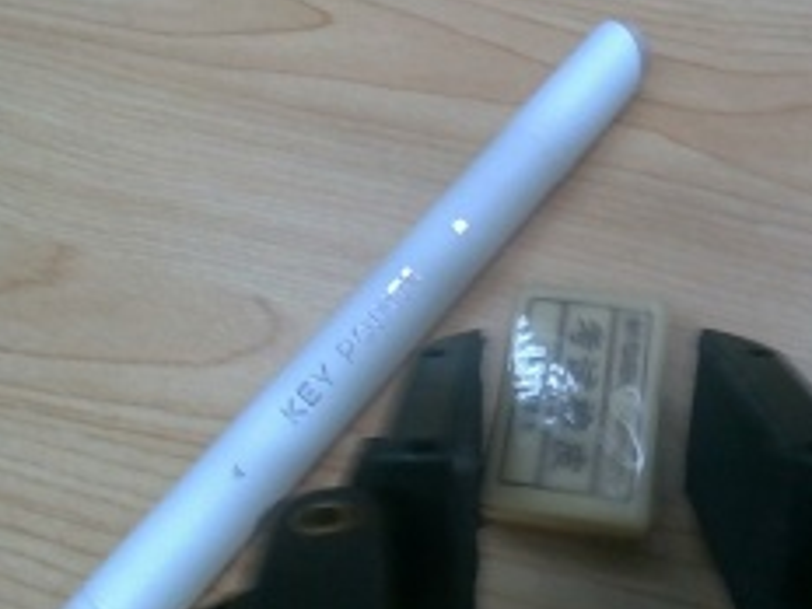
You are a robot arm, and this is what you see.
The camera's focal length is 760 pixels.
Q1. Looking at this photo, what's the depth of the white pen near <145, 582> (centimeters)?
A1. Around 10.1 centimeters.

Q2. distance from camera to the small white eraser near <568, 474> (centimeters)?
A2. Around 10.0 centimeters.

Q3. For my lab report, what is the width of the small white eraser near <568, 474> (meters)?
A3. Around 0.021 meters.

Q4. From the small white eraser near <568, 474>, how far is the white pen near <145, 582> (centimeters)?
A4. Around 5.8 centimeters.

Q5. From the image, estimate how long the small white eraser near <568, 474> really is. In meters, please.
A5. Around 0.032 meters.

